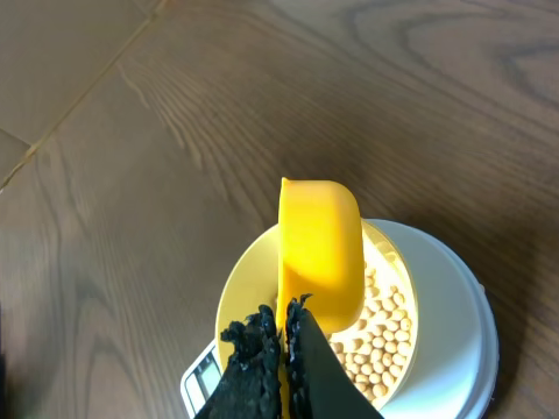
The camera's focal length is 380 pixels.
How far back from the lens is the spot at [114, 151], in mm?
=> 602
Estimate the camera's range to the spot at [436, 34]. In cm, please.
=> 35.4
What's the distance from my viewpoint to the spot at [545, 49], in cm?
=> 28.9
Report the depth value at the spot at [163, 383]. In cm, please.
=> 33.5
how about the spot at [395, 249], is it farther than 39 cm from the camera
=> nope
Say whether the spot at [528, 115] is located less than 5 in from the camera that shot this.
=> nope
